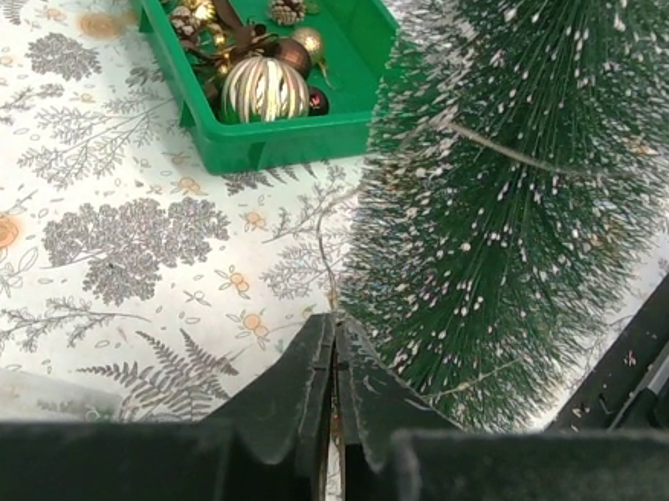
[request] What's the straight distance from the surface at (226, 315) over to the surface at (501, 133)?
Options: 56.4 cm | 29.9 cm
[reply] 29.9 cm
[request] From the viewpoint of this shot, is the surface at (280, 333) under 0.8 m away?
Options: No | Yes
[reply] Yes
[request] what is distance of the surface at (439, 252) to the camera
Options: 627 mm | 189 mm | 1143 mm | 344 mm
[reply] 189 mm
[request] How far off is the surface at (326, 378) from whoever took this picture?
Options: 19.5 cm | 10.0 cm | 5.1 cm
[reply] 10.0 cm
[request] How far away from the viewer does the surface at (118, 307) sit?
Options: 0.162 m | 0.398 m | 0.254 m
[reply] 0.398 m
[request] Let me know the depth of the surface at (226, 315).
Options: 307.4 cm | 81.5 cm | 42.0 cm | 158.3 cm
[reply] 42.0 cm
